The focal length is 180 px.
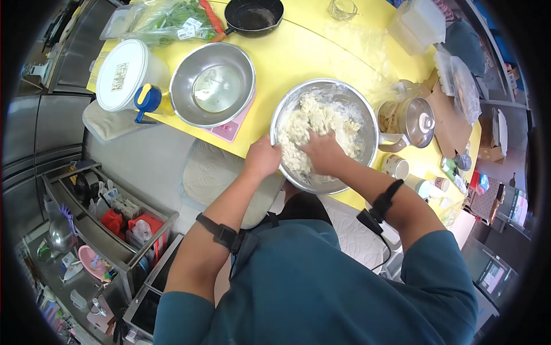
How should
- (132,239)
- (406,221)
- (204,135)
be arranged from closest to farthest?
(406,221) → (204,135) → (132,239)

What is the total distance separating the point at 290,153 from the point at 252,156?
0.429 ft

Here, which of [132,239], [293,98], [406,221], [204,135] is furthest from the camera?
[132,239]

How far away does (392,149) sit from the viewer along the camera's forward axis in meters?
0.438

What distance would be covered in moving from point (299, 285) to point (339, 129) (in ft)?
1.568

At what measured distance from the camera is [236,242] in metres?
0.306

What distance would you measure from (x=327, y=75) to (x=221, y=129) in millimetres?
392

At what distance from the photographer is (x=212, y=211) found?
0.312 metres

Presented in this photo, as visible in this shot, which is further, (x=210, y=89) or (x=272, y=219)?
(x=272, y=219)

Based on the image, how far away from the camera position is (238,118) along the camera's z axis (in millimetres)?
493

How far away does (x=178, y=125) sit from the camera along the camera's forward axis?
511 millimetres

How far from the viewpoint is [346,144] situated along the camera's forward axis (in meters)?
0.540

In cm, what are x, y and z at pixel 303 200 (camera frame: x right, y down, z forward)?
(14.8, 13.2, 79.7)

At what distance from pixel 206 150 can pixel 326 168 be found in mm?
483

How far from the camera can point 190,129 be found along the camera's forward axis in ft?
1.691

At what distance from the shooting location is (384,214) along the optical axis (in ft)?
0.994

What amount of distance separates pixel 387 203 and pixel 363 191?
66mm

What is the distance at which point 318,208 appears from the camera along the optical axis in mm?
719

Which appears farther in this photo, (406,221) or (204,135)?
(204,135)

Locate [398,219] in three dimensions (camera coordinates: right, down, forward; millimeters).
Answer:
(244, 91, 266)

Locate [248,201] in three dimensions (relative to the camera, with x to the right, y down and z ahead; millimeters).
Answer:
(-47, 58, 347)

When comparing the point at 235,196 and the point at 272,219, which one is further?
the point at 272,219

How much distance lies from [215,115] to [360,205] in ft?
1.904
